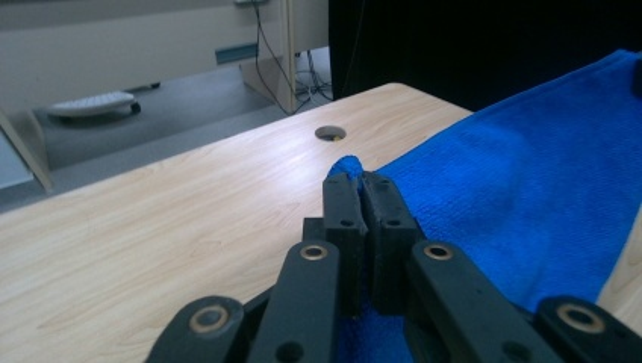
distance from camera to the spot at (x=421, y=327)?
Approx. 0.072 m
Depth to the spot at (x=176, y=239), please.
Approx. 0.342 m
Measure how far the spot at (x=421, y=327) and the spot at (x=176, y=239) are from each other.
Approx. 0.322 m
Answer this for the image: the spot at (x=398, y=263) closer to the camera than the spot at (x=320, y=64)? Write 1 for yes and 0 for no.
1
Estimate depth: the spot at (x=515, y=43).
Approx. 1.048 m
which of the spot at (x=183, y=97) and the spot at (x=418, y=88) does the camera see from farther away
The spot at (x=183, y=97)
